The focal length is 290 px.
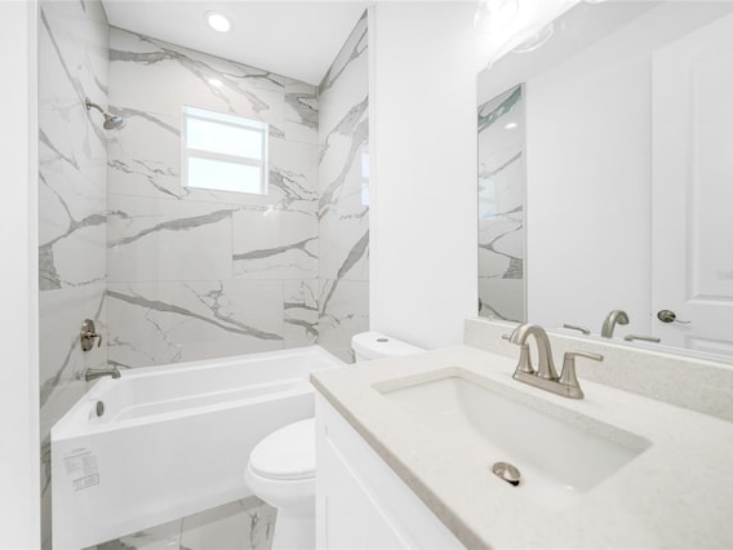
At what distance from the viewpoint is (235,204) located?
7.13 ft

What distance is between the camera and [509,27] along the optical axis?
0.99m

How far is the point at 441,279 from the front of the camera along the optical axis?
1.26 meters

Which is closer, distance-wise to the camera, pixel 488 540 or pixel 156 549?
pixel 488 540

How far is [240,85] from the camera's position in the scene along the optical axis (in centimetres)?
218

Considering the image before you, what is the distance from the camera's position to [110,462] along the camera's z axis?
1181mm

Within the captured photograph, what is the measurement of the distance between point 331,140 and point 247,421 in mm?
1993

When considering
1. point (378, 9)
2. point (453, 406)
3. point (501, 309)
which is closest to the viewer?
point (453, 406)

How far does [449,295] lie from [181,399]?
6.24 ft

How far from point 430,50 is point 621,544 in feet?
5.23

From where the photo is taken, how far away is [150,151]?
6.27 feet

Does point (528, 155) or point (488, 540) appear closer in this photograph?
point (488, 540)

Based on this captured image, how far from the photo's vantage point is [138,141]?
1.88m

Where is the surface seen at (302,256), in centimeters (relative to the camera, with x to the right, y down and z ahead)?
(-55, -16, 246)

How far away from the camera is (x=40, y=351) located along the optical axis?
1.00m

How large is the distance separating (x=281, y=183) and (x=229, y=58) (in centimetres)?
96

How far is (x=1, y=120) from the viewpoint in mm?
906

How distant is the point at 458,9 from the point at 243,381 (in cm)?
243

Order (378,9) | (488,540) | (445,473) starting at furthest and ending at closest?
(378,9)
(445,473)
(488,540)

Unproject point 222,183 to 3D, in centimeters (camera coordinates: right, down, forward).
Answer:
(-109, -69, 215)

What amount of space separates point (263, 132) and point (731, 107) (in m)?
2.44

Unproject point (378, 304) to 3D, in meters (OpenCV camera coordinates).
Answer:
(0.06, 0.16, 1.66)
